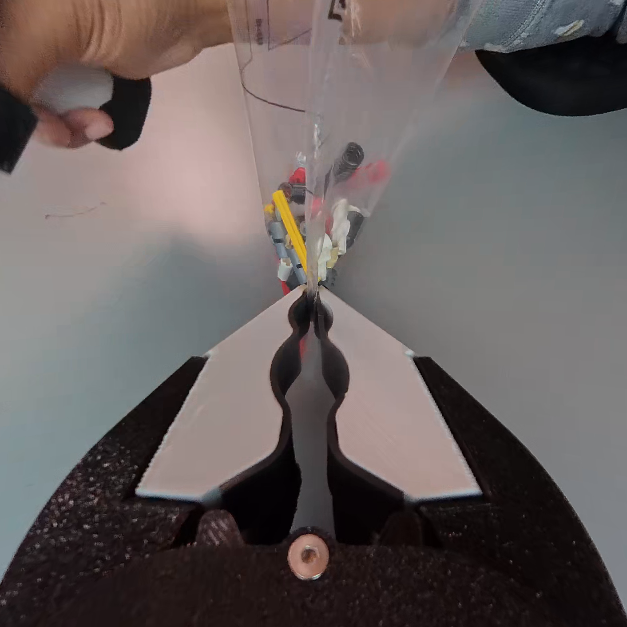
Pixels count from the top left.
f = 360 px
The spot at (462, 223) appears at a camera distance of 22 centimetres.
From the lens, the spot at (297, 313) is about 12 centimetres away.
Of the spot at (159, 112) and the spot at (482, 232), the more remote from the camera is the spot at (159, 112).
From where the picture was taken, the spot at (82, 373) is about 18 centimetres away.
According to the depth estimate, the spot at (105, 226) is 23 centimetres from the camera.
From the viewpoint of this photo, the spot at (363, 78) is 8 centimetres away.
